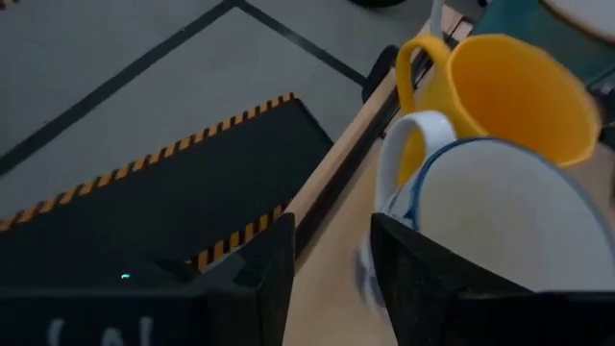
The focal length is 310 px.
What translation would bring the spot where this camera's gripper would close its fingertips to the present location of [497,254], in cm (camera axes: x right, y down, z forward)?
(6.8, 1.3, 1.9)

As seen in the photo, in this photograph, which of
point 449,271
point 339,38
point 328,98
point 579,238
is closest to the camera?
point 449,271

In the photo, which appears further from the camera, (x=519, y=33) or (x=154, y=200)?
(x=154, y=200)

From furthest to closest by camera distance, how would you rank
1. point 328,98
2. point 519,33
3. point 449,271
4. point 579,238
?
point 328,98 → point 519,33 → point 579,238 → point 449,271

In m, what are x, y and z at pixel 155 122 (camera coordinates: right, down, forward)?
(-0.652, -0.227, 1.307)

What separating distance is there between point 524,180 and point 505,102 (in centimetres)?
9.6

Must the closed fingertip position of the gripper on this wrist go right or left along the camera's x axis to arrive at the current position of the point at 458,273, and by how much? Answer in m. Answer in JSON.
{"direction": "right", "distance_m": 0.021}

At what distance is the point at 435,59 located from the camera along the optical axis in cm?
17.7

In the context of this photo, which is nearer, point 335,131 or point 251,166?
point 251,166

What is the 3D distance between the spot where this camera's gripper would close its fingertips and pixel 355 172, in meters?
0.291

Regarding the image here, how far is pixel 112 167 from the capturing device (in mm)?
1198

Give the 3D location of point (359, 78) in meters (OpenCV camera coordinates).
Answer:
(0.263, -0.512, 1.624)

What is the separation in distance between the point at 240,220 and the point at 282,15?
47.77 inches

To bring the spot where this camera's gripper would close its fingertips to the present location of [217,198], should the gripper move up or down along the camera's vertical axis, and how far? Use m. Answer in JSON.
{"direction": "down", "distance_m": 0.063}

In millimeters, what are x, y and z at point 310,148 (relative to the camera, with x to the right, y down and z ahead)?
(5, -117, 1310)

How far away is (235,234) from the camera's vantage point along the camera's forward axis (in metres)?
1.111

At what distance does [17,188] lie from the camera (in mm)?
1108

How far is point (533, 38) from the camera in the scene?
18.2 cm

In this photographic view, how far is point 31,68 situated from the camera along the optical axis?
1.309m

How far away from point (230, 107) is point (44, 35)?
898 mm

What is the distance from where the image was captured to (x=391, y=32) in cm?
182.7

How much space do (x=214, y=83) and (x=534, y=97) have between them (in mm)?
1434

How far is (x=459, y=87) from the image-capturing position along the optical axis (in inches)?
7.80

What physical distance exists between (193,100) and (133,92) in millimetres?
256

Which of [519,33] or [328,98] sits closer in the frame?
[519,33]

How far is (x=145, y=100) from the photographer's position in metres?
1.343

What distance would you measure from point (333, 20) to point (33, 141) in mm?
1547
